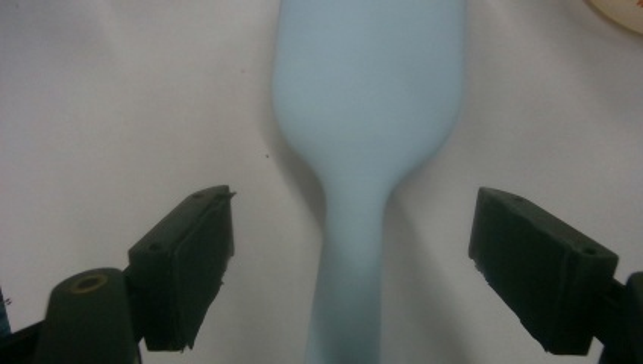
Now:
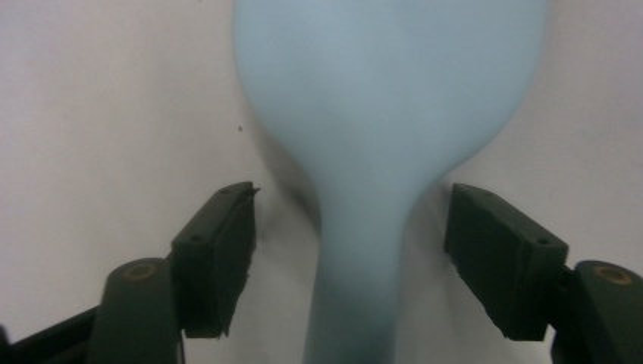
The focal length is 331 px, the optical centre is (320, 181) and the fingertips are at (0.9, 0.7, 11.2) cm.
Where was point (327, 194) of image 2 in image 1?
[331, 187]
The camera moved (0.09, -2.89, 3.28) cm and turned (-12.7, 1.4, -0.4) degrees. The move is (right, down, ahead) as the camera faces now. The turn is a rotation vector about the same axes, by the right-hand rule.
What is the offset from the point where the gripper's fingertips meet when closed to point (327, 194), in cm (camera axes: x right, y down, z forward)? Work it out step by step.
In image 1: (331, 187)
Lens distortion: small
Without the rotation = (331, 187) rotated by (12.7, -1.4, 0.4) degrees = (323, 113)
Parallax in y = 113 - 194 = -81 px
Pixels from centre = 113 - 181 = -68 px
Depth = (focal length × move down - pixels from centre × move ahead) / parallax = (331 × (-2.89) - (-68) × 3.28) / (-81) = (-956.59 - (-223.04)) / (-81) = -733.55 / (-81) = 9.1 cm
Right of the camera = (x - centre x) × depth / focal length = (327 - 320) × 9.1 / 331 = 0.2 cm
Down from the camera = (y - centre y) × depth / focal length = (194 - 181) × 9.1 / 331 = 0.4 cm
Offset = (right, down, depth) - fingertips = (0.2, 0.4, 9.1) - (0.9, 0.7, 11.2) = (-0.7, -0.3, -2.1) cm
Between the fingers? yes
